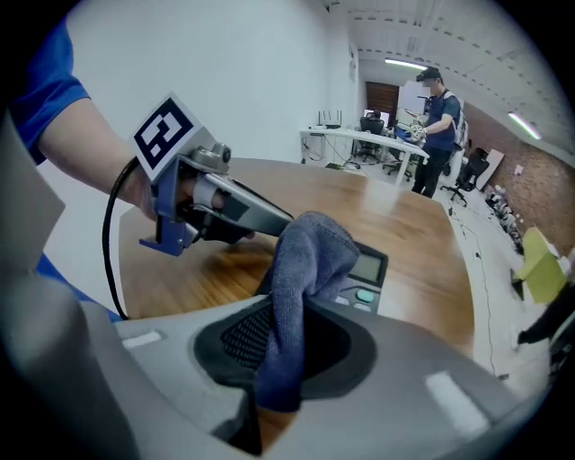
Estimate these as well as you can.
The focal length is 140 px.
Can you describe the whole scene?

In a white-walled room with a brick wall on one side, a gripper holds dark blue fabric over a wooden table, where a dark device with a small screen and buttons lies. Another hand-held gripper with a black-and-white square marker reaches in from the left. Behind the table, a person in a dark cap stands by a white table, with office chairs nearby.

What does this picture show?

A gripper holds a dark blue piece of fabric above a wooden table, with a person working at a white table in the background.

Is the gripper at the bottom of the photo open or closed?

The gripper looks closed around the fabric.

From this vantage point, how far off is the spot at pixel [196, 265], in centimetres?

Looking through the camera, the spot at pixel [196, 265] is about 16 cm away.

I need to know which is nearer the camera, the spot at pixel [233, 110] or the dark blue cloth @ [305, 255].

From the camera's viewpoint, the closer of the spot at pixel [233, 110] and the dark blue cloth @ [305, 255] is the dark blue cloth @ [305, 255].

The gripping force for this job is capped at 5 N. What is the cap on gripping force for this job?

The gripping force is capped at 5 N.

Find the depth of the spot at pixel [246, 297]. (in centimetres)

Relative to the camera, the spot at pixel [246, 297] sits at a depth of 13 cm.

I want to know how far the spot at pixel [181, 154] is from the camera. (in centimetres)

The camera sees the spot at pixel [181, 154] at a depth of 8 cm.

